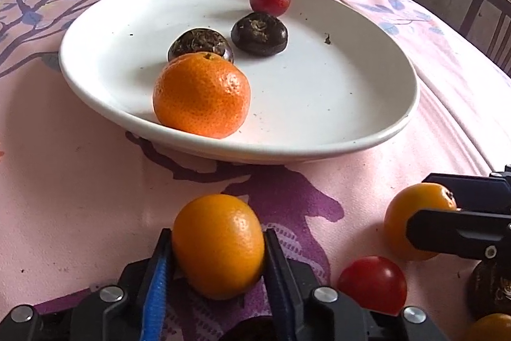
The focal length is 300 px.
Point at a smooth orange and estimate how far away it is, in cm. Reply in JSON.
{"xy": [218, 246], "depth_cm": 9.6}
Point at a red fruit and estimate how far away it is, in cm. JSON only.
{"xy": [372, 283], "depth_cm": 9.6}
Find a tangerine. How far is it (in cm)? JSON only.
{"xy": [202, 102], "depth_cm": 12.5}
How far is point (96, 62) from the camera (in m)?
0.19
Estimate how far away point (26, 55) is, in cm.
22.0
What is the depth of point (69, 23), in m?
0.27
